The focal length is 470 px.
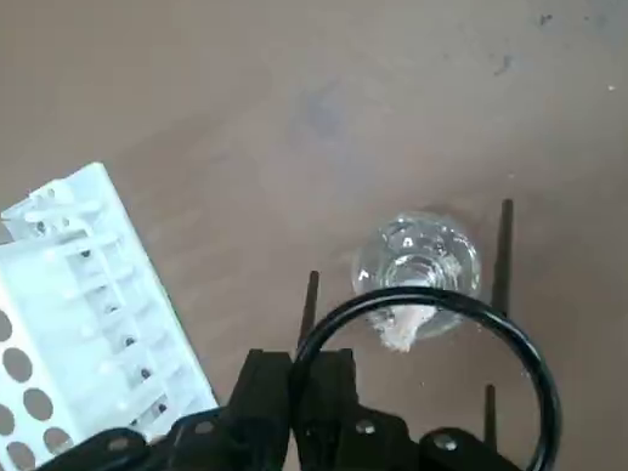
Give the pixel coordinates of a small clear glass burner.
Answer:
(422,259)

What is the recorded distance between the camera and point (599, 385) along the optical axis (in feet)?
1.015

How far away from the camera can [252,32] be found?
1.061ft

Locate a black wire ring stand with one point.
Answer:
(424,293)

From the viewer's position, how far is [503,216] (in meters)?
0.302

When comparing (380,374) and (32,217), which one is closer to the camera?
(380,374)

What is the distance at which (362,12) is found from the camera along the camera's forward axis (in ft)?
0.997

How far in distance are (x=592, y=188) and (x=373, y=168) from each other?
140 millimetres

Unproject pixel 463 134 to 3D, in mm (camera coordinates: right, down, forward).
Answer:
(98, -66, 302)

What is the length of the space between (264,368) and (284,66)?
0.247 meters

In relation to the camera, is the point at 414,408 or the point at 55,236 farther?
the point at 55,236

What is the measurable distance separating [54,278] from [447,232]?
290mm

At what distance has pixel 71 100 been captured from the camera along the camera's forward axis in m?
0.366

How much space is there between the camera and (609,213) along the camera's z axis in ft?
0.949

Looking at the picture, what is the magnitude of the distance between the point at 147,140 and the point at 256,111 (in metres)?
0.090

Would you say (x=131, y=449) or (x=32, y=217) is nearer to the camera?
(x=131, y=449)

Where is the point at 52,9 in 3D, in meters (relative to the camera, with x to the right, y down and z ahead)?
(-0.197, -0.172, 0.356)

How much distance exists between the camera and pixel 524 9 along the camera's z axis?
28.1 cm

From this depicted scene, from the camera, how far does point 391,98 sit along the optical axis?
0.309 m
